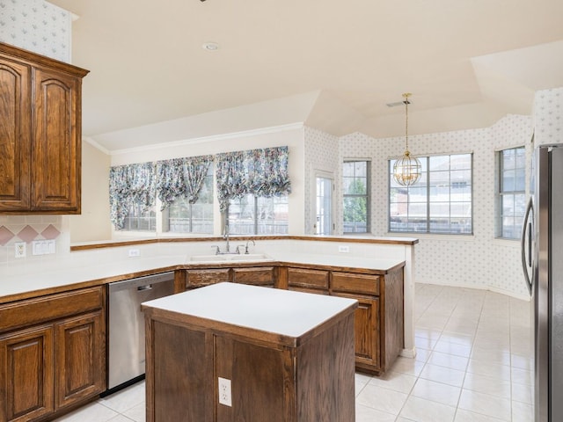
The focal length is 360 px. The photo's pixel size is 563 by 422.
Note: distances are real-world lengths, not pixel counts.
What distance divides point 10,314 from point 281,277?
6.99ft

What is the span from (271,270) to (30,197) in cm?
205

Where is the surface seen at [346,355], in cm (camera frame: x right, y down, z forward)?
(31, 70, 173)

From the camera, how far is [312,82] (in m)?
4.39

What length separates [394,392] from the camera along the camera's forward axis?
2783 millimetres

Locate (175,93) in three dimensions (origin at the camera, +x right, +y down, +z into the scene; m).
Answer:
(-1.42, -1.57, 4.79)

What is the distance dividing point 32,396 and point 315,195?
4352 mm

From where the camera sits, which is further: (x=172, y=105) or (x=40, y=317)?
(x=172, y=105)

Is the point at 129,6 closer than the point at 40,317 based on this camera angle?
No

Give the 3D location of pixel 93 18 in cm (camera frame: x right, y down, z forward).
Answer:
(-151, -155, 288)

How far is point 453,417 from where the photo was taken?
8.05ft

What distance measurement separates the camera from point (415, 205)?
698 centimetres

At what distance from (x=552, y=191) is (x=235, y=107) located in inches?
169

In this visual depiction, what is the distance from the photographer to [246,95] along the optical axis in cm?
486

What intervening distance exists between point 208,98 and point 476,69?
11.0ft

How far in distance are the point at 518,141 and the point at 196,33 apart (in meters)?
5.10

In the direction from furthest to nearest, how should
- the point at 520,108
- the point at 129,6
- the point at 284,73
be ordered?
the point at 520,108 > the point at 284,73 > the point at 129,6

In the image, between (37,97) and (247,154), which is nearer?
(37,97)

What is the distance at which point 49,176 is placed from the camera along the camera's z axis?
255 centimetres

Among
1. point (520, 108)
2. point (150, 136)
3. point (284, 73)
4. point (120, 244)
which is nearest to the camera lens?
point (120, 244)

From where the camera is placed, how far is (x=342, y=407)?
5.50 feet

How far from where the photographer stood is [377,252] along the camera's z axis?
3578 mm

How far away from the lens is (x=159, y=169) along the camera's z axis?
23.4 feet
